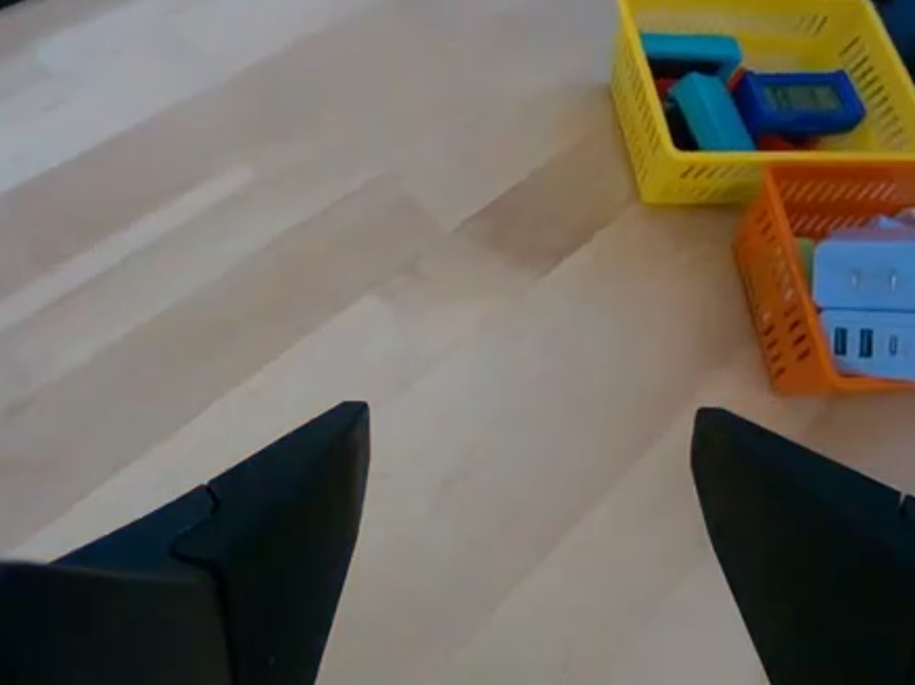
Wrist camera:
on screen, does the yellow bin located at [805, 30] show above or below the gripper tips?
above
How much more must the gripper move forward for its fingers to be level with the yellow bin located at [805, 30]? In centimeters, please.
31.9 centimeters
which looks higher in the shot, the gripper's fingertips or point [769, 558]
the gripper's fingertips
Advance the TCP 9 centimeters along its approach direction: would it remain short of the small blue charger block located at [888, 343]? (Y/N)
Y
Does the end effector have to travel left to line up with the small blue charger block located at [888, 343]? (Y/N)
N
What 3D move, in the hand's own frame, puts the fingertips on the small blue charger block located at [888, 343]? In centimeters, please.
16.0 centimeters right; 4.8 centimeters down; 15.5 centimeters forward
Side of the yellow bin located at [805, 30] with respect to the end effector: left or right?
right
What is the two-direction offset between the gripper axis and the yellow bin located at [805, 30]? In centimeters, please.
18.2 centimeters right; 7.8 centimeters up
